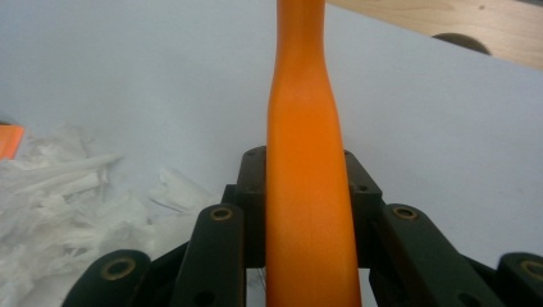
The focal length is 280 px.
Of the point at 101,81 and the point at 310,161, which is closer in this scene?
the point at 310,161

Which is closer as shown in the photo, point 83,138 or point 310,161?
point 310,161

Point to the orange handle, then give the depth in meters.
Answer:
(306, 192), 0.075 meters

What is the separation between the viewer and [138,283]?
0.05 metres

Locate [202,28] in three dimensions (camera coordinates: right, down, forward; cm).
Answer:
(-5.4, -9.9, 22.0)

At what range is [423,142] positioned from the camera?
160mm

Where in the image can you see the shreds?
(64,197)

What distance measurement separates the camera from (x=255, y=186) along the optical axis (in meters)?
0.08

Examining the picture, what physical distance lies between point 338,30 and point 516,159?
0.456 feet

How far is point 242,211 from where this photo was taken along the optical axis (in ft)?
0.24

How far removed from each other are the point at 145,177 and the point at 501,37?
0.912 feet

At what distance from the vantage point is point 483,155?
0.15 meters

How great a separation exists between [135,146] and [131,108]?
0.03 m

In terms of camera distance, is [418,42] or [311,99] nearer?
[311,99]

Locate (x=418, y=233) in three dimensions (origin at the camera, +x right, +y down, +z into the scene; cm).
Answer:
(3.4, 1.8, 6.4)

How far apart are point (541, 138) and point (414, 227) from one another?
0.15 metres

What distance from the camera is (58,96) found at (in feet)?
0.65

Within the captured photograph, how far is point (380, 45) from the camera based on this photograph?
197 mm

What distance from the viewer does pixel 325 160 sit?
3.12 inches
